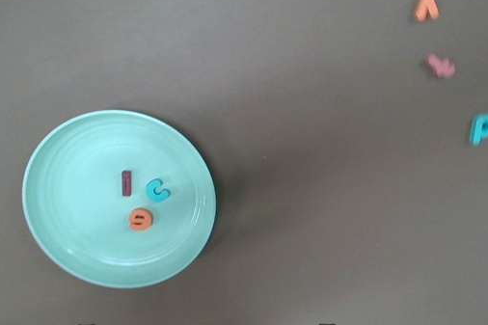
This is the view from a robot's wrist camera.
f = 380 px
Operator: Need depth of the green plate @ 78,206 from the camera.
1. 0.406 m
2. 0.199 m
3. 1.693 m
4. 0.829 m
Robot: 1
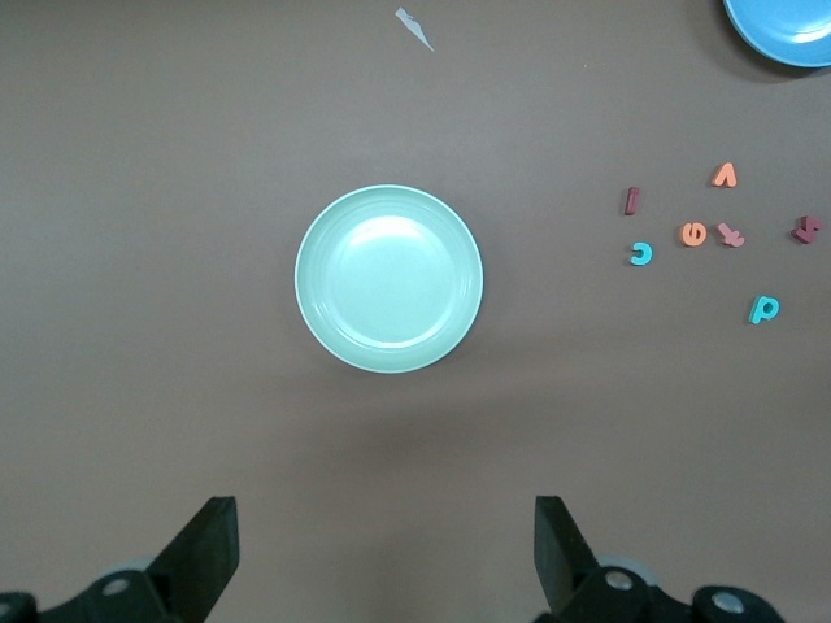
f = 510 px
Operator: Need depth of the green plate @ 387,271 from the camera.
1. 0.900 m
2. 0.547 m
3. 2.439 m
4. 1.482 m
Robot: 2
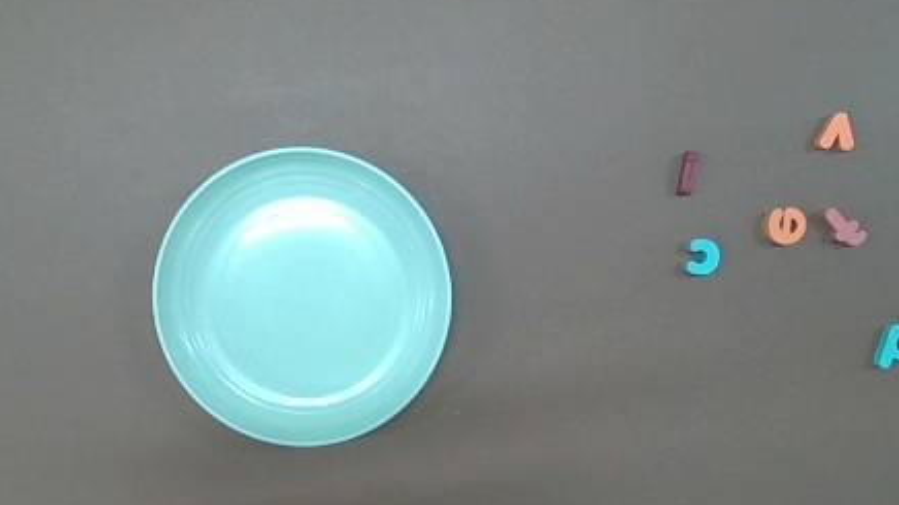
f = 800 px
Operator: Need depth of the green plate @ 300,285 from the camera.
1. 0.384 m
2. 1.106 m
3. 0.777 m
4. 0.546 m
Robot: 4
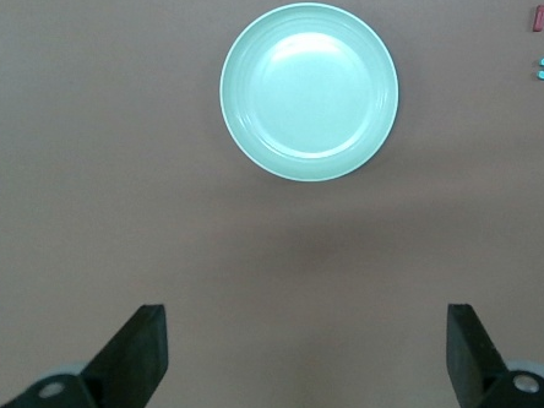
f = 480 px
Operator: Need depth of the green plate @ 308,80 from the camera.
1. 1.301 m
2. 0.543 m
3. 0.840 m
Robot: 2
